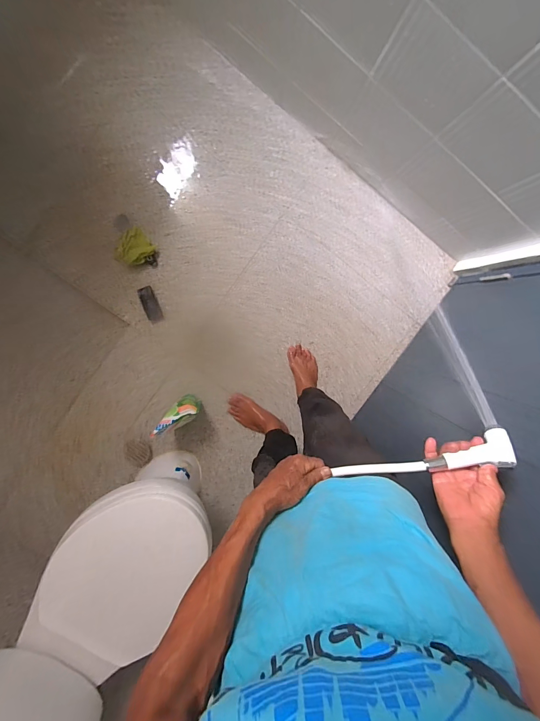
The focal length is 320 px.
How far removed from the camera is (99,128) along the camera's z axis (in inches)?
39.17

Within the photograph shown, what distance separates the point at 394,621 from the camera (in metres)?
0.312

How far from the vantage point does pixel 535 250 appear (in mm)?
835

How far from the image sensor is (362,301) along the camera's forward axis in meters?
1.133

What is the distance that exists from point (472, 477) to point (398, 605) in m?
0.269

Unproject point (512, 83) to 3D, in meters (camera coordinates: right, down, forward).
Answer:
(0.416, -0.474, 0.556)

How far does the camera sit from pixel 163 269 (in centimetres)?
106.8

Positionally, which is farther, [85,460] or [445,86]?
[85,460]

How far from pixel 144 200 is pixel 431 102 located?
822 mm

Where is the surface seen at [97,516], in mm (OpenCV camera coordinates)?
(-422, 381, 792)

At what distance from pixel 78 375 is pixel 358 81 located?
3.919 feet

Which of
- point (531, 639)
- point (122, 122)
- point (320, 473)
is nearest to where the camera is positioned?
point (531, 639)

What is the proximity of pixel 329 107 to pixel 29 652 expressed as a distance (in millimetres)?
1677

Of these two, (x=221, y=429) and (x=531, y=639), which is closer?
(x=531, y=639)

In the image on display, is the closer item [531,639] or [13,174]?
[531,639]

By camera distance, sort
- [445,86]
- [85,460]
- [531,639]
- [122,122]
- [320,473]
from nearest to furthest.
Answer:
1. [531,639]
2. [320,473]
3. [445,86]
4. [122,122]
5. [85,460]

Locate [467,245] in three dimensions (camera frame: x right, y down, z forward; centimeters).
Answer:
(61.9, -35.9, 101.7)

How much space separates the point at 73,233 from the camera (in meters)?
1.034

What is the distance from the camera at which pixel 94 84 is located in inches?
38.04

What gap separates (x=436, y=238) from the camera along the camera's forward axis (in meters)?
1.091

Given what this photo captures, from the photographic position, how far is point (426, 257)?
1.124 meters

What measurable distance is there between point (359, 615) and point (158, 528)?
578mm

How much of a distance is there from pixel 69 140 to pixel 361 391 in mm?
1260
